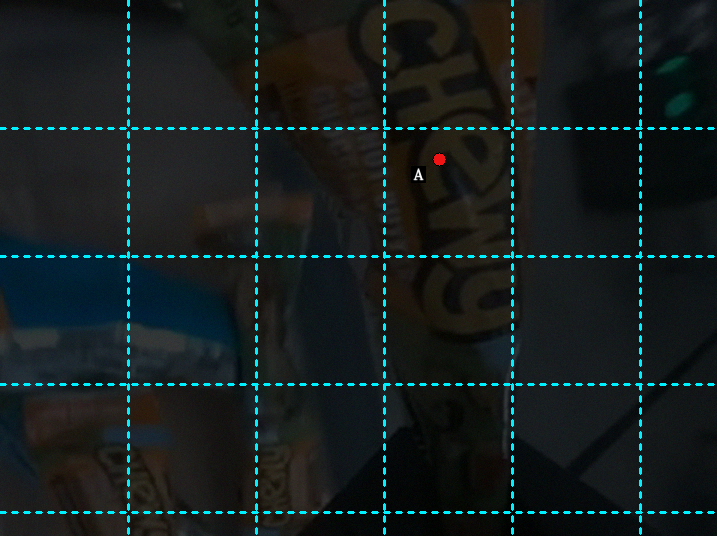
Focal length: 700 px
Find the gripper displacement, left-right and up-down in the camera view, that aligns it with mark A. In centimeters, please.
0.5 to the left / 4.7 up
